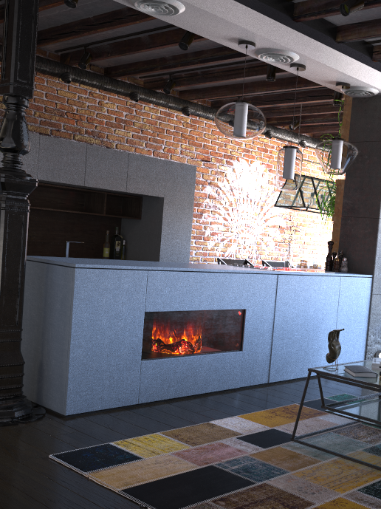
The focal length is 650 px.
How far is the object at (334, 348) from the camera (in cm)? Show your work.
Opposite edges: (336, 329), (331, 363)
Physical span ≈ 18.1 cm
Span in the image = √((336 − 331)² + (363 − 329)²) = 34 px
Depth = focal length × physical span / span in the image = 650 × 18.1 / 34 = 346.0 cm
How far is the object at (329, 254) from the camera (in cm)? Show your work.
Opposite edges: (330, 240), (328, 272)
Physical span ≈ 28.4 cm
Span in the image = √((330 − 328)² + (272 − 240)²) = 32 px
Depth = focal length × physical span / span in the image = 650 × 28.4 / 32 = 576.9 cm
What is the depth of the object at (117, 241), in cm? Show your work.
Opposite edges: (118, 226), (116, 259)
Physical span ≈ 35.4 cm
Span in the image = √((118 − 116)² + (259 − 226)²) = 33 px
Depth = focal length × physical span / span in the image = 650 × 35.4 / 33 = 697.3 cm
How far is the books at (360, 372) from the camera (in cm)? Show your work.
Opposite edges: (345, 371), (376, 373)
Physical span ≈ 16.5 cm
Span in the image = √((376 − 345)² + (373 − 371)²) = 31 px
Depth = focal length × physical span / span in the image = 650 × 16.5 / 31 = 346.0 cm
